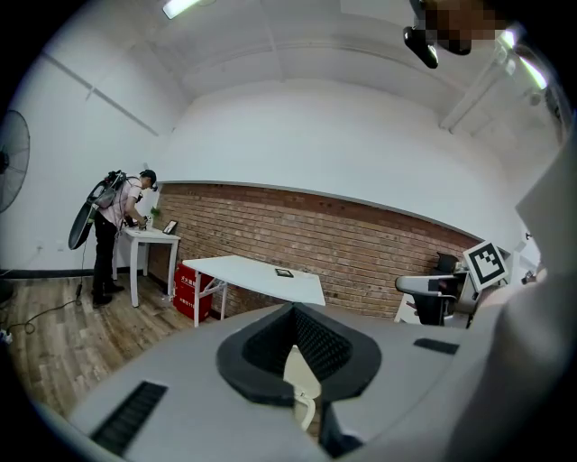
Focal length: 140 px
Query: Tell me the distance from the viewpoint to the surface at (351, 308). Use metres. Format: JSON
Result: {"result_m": 1.031}
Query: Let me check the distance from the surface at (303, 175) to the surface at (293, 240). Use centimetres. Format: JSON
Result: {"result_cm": 56.0}
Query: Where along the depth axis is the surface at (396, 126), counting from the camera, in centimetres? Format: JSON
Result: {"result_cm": 97.0}
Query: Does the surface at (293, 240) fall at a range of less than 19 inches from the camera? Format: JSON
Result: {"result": false}
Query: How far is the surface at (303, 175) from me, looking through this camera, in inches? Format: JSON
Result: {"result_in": 42.4}
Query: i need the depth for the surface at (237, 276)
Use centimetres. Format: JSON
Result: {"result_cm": 66.5}
